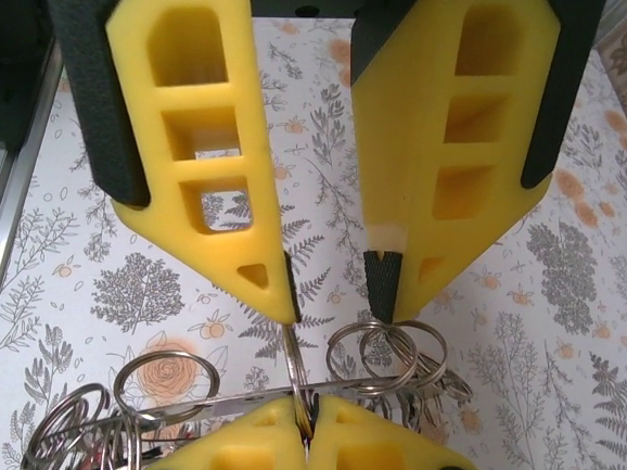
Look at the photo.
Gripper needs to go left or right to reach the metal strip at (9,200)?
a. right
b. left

b.

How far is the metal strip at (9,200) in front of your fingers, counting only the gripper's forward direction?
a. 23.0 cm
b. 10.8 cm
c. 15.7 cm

a.

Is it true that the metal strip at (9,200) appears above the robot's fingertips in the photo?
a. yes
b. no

a.

